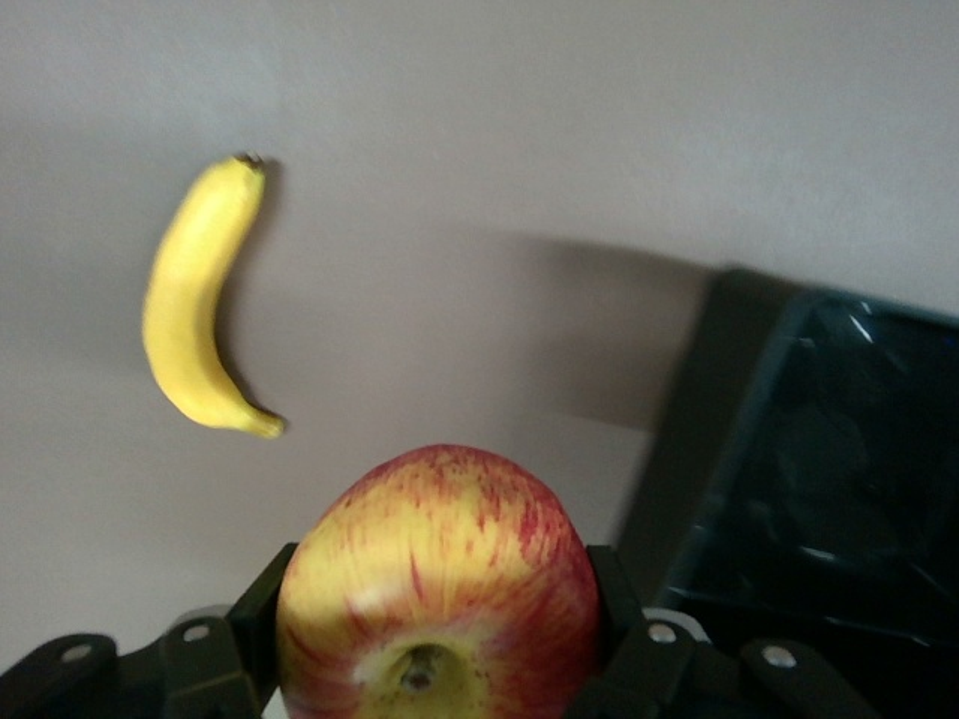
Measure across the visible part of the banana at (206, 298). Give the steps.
True size ~ 16.5 cm
Edge pixels: (197, 179), (217, 426)
Size in the image = sqrt((217 - 197)**2 + (426 - 179)**2) = 248 px
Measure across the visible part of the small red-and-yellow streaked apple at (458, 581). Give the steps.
True size ~ 6.6 cm
Edge pixels: (283, 581), (595, 581)
Size in the image = 595 - 283 = 312 px
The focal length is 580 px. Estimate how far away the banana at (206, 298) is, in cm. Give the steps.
Distance from the camera = focal length * true size / size in the image = 580 * 16.5 / 248 = 38.6 cm
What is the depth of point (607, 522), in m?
0.458
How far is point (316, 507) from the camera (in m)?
0.454
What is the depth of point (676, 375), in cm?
41.8
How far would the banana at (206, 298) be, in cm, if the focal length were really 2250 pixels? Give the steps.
Distance from the camera = focal length * true size / size in the image = 2250 * 16.5 / 248 = 149.7 cm
